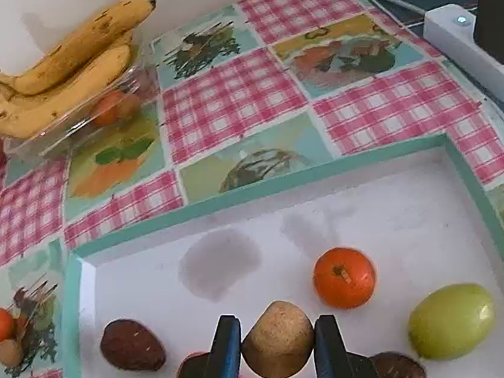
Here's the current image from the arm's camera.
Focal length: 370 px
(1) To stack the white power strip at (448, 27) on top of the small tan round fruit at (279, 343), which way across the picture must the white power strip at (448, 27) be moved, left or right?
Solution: left
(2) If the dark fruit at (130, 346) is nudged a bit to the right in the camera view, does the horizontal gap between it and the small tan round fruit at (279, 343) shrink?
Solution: yes
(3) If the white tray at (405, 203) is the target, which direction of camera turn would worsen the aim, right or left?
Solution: left
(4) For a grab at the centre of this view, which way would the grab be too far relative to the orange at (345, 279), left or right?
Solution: left
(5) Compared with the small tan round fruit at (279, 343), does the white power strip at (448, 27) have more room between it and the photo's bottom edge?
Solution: yes
